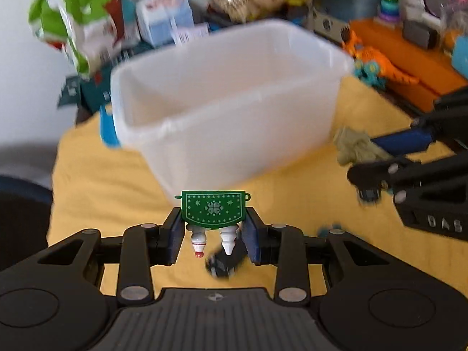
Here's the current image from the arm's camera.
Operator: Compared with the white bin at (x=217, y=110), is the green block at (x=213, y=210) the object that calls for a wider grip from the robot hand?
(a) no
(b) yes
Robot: a
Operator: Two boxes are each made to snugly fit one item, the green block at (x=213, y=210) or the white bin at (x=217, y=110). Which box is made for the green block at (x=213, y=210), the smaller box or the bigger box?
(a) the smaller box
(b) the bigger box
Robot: a
